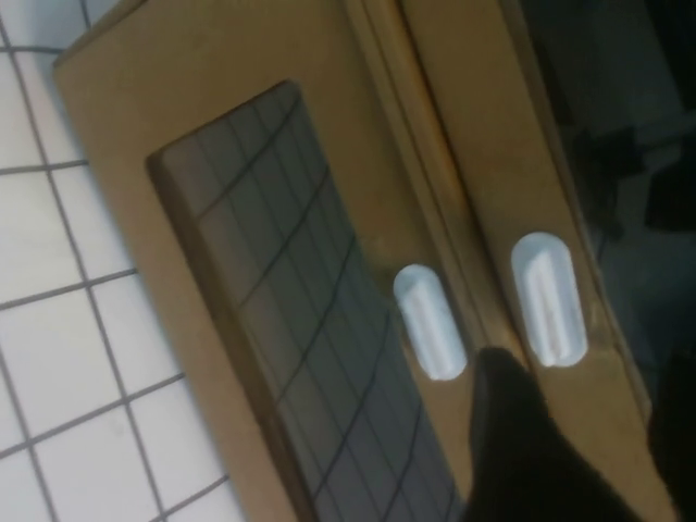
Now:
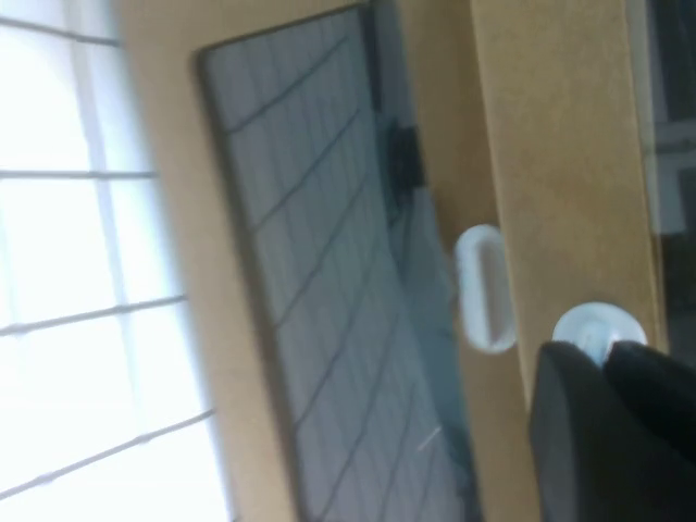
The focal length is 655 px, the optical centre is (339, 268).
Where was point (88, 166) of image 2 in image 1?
[72, 279]
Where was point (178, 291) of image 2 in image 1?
[176, 371]
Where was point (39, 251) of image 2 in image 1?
[38, 365]
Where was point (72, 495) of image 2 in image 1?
out of view
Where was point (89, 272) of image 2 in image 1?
[89, 372]
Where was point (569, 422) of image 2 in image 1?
on the gripper
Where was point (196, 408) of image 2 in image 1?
[215, 472]
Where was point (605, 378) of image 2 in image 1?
on the gripper
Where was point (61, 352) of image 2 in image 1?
[74, 450]
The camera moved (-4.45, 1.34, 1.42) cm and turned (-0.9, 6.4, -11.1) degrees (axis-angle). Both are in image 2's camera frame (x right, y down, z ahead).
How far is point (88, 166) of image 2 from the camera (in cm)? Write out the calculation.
Match in image 1: (72, 279)
Lens distortion: small
Without the rotation = (72, 279) rotated by (0.9, -6.4, 11.1) degrees = (-13, 207)
Shift in x = -13 - 88 = -101 px
Pixels from centre = -13 - 339 = -352 px
Depth = (focal length · move right - pixels from centre · move ahead) / shift = (655 · (-4.45) - (-352) · 1.42) / (-101) = (-2914.75 - (-499.84)) / (-101) = -2414.91 / (-101) = 23.9 cm
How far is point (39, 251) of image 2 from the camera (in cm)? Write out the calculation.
Match in image 1: (38, 365)
Lens distortion: small
Without the rotation = (38, 365) rotated by (0.9, -6.4, 11.1) degrees = (-68, 290)
Shift in x = -68 - 39 = -107 px
Pixels from centre = -68 - 339 = -407 px
Depth = (focal length · move right - pixels from centre · move ahead) / shift = (655 · (-4.45) - (-407) · 1.42) / (-107) = (-2914.75 - (-577.94)) / (-107) = -2336.81 / (-107) = 21.8 cm
